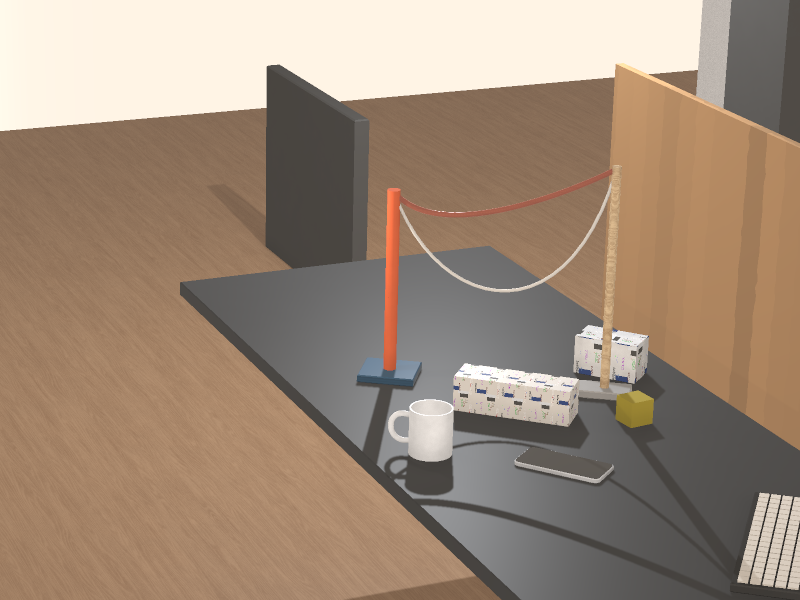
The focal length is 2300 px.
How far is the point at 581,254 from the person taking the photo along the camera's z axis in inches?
279.50

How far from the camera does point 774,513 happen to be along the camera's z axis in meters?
3.722

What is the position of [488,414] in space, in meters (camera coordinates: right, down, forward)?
(0.159, 0.206, 4.131)

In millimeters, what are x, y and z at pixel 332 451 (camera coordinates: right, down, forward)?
(-165, 369, 5598)

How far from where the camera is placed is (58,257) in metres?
6.948

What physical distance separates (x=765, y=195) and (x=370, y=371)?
90.2cm

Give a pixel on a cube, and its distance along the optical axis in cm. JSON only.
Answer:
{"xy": [634, 409], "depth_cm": 408.3}

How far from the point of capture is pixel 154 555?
198.02 inches

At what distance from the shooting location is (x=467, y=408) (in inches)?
163.01

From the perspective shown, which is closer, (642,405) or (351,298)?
(642,405)

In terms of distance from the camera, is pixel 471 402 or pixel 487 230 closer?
pixel 471 402

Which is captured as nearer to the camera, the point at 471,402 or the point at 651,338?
the point at 471,402

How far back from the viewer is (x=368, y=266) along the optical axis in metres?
4.909

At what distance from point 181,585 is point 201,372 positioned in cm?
125.3

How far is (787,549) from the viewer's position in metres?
3.596

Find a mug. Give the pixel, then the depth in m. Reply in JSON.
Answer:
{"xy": [427, 430], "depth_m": 3.911}

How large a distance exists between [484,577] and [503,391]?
617mm

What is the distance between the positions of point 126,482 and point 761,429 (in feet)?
6.022

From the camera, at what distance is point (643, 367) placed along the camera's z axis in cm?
433.0
